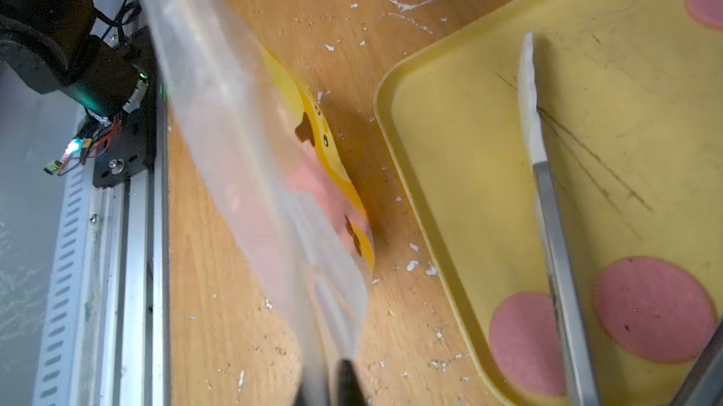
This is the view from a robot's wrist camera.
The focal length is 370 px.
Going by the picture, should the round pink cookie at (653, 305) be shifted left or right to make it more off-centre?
Right

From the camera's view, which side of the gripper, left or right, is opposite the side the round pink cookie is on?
Left

